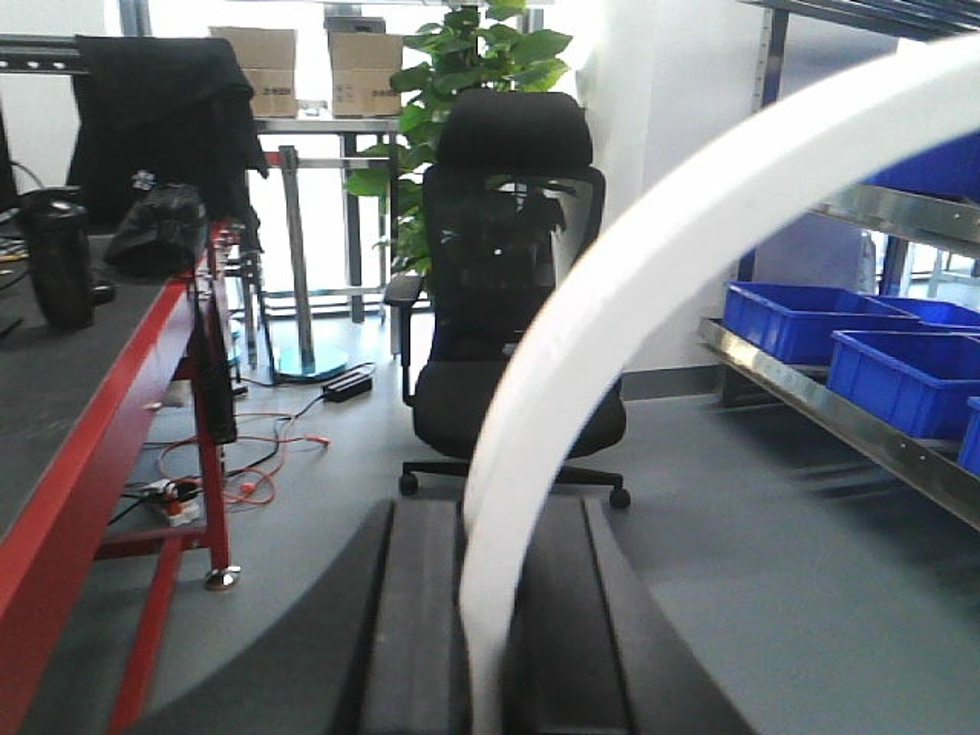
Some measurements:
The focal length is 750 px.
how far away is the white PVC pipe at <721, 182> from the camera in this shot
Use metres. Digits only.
0.074
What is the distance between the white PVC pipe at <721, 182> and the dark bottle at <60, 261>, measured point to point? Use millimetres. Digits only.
1182
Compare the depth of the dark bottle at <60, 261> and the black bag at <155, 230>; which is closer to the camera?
dark bottle
